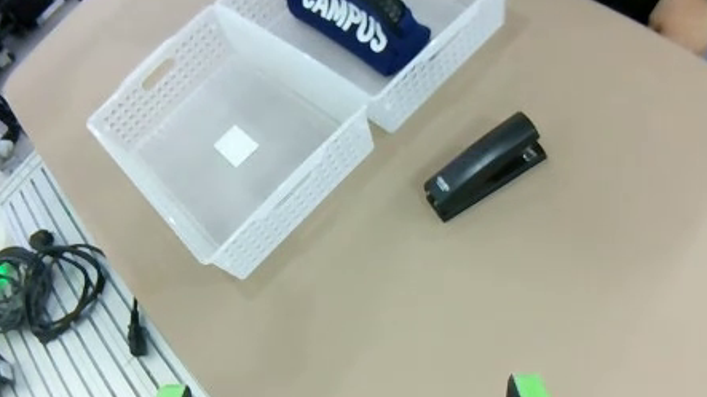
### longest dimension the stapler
4.6 in

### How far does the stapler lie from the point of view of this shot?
19.5 in

